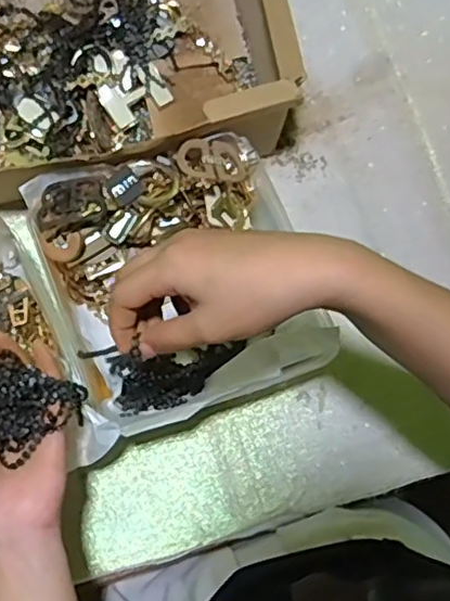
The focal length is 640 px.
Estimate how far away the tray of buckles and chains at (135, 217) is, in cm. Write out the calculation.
Opposite edges: (94, 165), (185, 422)
Actual size: about 21.9 cm
Size in the image = sqrt((185 - 94)^2 + (422 - 165)^2) = 273 px
Distance from the camera = focal length * actual size / size in the image = 640 * 21.9 / 273 = 51.3 cm
